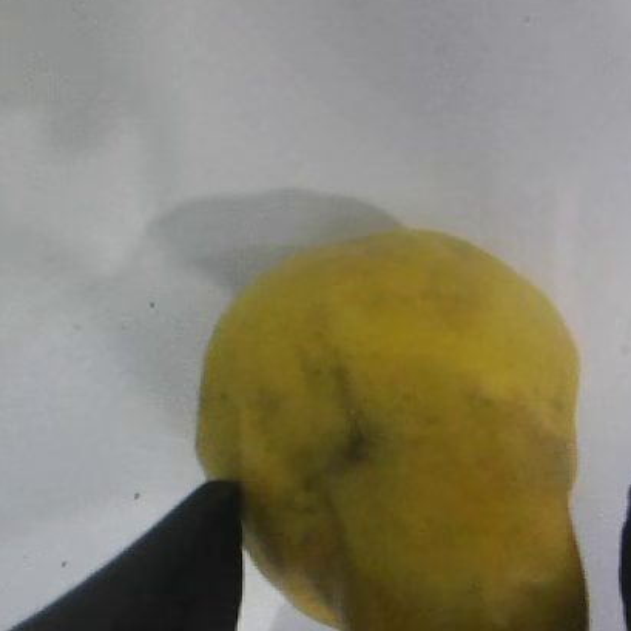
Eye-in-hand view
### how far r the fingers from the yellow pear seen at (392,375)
3.1 centimeters

